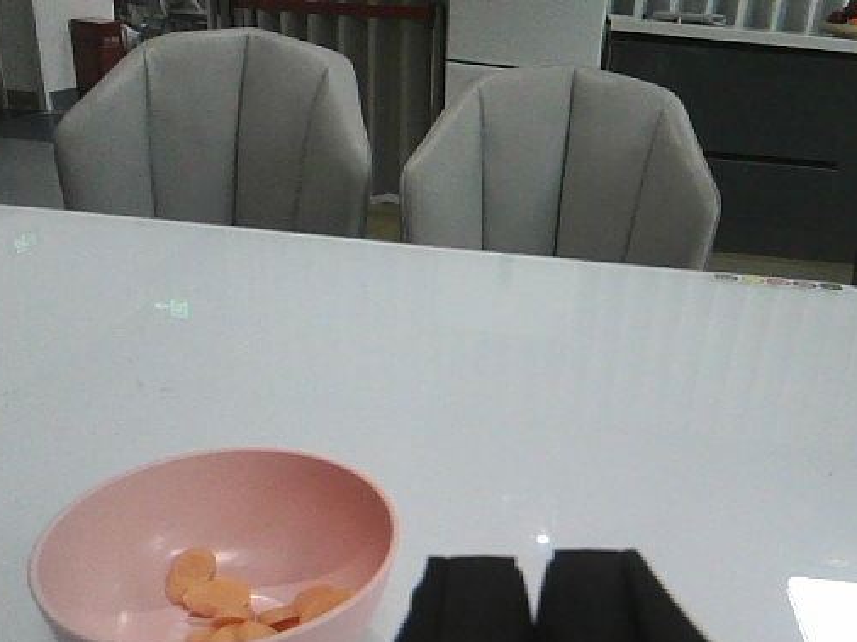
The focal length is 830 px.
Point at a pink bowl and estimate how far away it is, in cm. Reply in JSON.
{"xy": [291, 522], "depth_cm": 39.2}
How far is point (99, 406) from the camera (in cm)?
53.7
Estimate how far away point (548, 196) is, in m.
1.310
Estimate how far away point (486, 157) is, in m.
1.275
